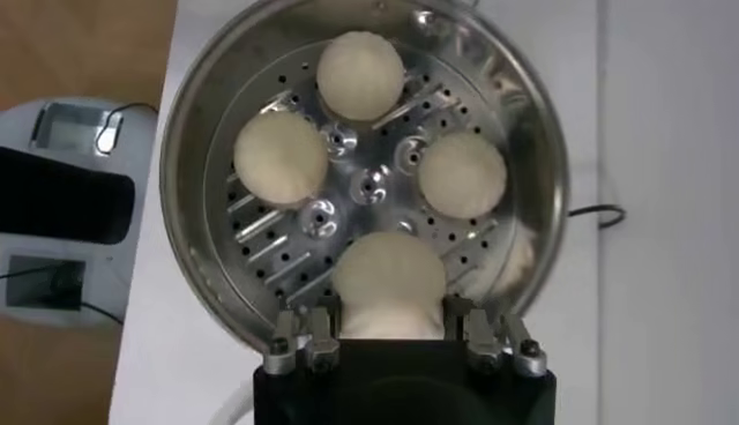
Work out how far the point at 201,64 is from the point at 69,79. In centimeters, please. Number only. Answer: 126.1
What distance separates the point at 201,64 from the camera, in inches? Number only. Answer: 10.4
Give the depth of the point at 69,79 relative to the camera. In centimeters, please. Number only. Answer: 116.6
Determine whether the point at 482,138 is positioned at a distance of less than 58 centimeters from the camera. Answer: yes
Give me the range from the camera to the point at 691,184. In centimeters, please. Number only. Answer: 53.6
